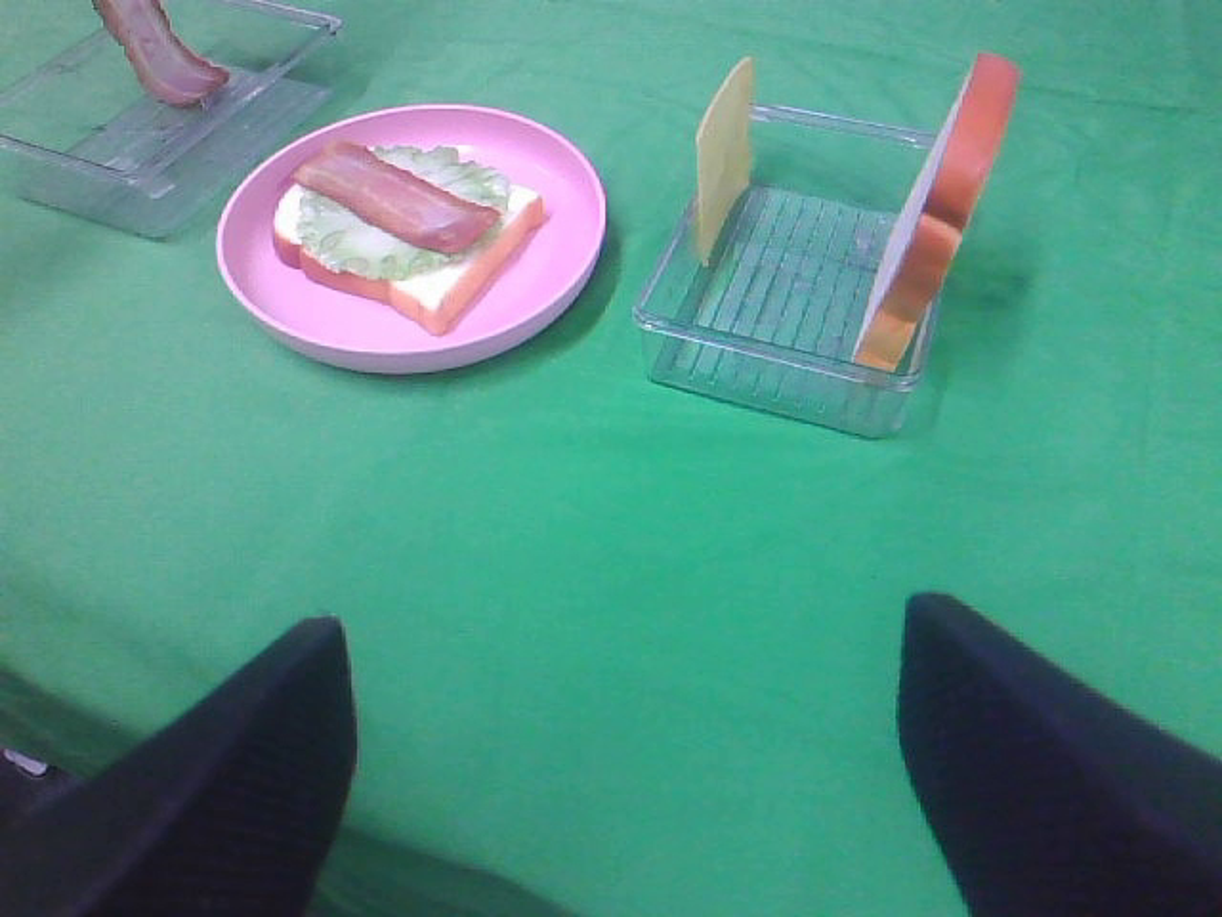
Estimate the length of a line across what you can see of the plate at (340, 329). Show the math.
Physical size ≈ 20.4 cm
Edges: (216, 239), (602, 239)
Apparent size = 602 - 216 = 386 px
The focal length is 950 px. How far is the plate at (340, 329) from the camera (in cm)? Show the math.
Distance = focal length × physical size / apparent size = 950 × 20.4 / 386 = 50.2 cm
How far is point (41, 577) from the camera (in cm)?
41.0
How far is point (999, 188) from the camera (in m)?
0.579
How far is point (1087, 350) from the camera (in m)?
0.490
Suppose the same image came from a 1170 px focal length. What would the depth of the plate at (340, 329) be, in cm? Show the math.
Distance = focal length × physical size / apparent size = 1170 × 20.4 / 386 = 61.8 cm
